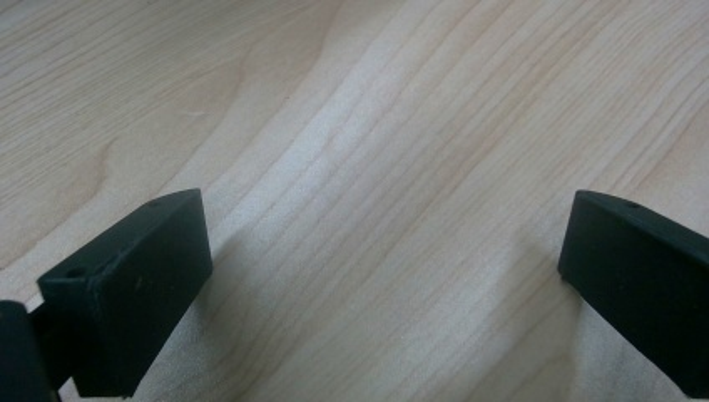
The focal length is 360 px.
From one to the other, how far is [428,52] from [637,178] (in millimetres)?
97

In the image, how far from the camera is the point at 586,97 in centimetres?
15.1

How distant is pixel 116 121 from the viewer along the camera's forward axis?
148 mm

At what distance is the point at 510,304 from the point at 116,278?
0.117 m

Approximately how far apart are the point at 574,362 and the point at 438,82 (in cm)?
11.5

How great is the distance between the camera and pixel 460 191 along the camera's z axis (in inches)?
5.40

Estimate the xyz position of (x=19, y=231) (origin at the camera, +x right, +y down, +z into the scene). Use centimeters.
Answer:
(-12.6, 1.1, 13.5)

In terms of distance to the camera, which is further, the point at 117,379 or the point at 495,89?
the point at 495,89

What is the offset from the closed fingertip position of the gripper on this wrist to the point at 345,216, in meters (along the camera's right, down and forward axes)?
(-0.013, 0.004, 0.022)

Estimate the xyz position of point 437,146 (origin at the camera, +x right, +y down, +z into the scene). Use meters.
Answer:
(0.032, -0.022, 0.143)

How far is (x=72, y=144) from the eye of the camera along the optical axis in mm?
145

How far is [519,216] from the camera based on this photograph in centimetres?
13.5

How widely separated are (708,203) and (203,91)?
203 millimetres

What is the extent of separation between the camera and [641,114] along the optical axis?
14.8 centimetres

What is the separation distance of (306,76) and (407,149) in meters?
0.054

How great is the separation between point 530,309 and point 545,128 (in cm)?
7.2

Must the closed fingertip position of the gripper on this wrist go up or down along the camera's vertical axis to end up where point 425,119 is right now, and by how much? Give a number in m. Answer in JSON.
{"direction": "up", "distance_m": 0.035}

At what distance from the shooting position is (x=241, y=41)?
0.532ft

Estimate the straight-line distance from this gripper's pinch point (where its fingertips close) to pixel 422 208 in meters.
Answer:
0.028

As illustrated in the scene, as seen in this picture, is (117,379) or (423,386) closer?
(117,379)

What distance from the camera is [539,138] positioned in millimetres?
145

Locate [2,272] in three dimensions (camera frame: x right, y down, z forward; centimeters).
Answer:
(-12.8, 2.6, 13.1)

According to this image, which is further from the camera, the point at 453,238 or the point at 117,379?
the point at 453,238

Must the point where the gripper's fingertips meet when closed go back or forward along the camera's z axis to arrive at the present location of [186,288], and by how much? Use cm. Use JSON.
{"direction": "back", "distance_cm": 2.7}

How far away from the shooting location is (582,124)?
14.7 cm
